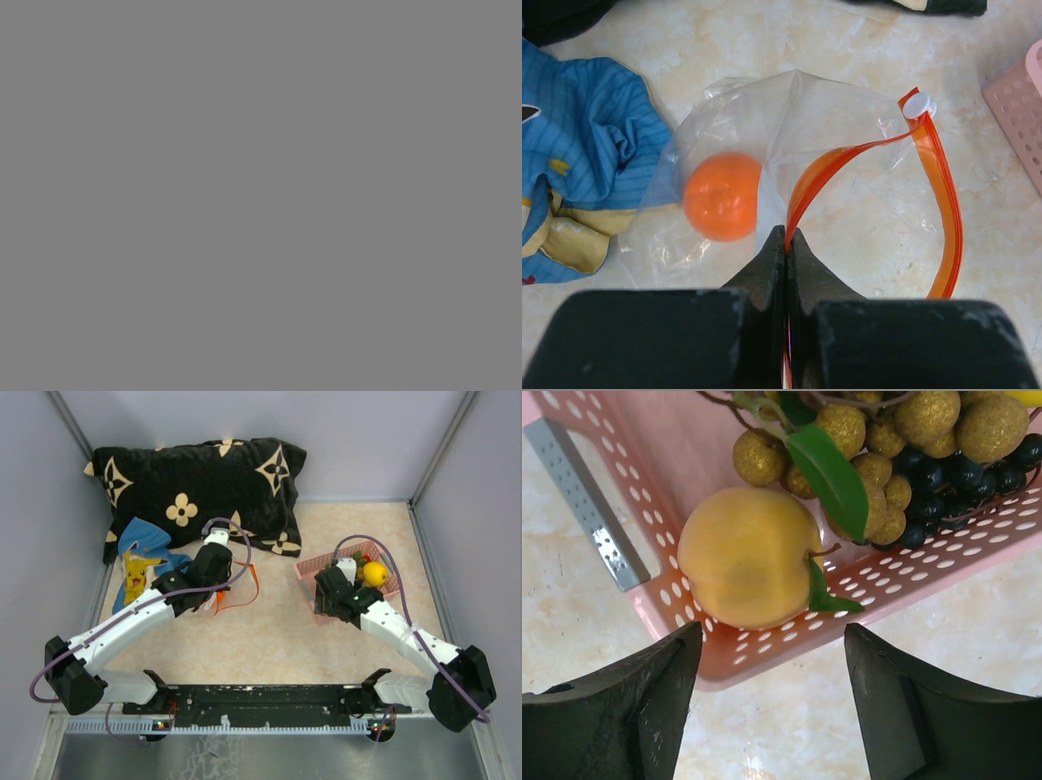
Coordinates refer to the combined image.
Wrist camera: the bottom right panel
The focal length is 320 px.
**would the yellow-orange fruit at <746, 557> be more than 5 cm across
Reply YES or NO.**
YES

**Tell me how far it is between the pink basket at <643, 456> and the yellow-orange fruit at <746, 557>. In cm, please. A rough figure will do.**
12 cm

